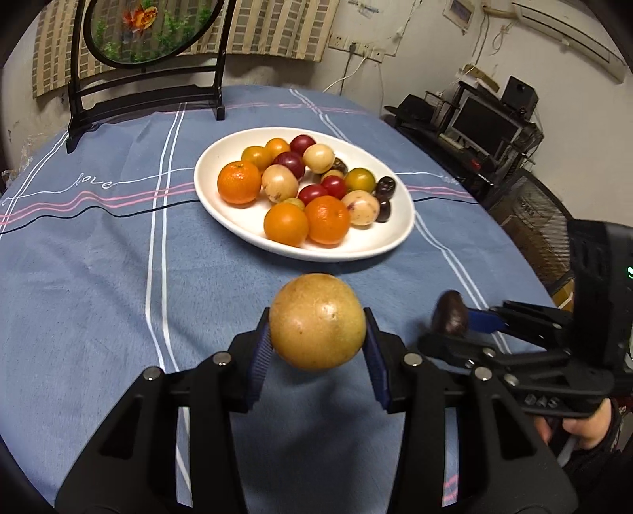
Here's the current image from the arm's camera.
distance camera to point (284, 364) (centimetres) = 15.2
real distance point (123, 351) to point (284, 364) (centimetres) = 12.0
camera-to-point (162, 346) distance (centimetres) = 13.4
